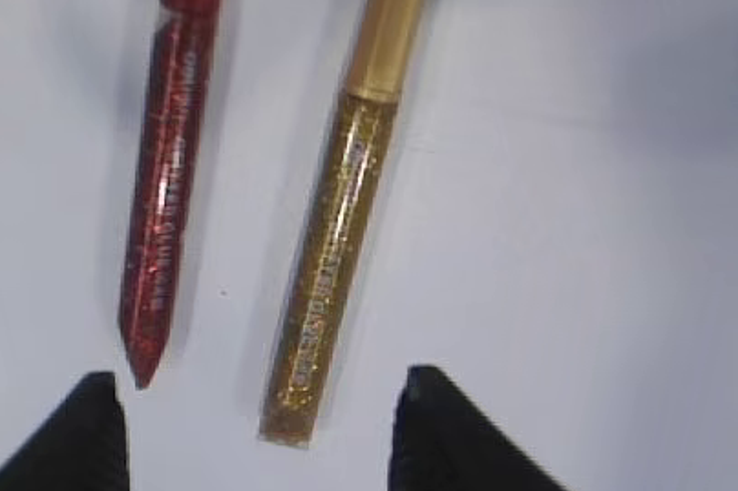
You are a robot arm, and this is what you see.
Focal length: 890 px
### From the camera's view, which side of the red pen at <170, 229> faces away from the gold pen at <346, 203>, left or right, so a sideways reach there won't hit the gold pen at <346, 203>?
left

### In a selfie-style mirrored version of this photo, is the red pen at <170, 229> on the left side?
no

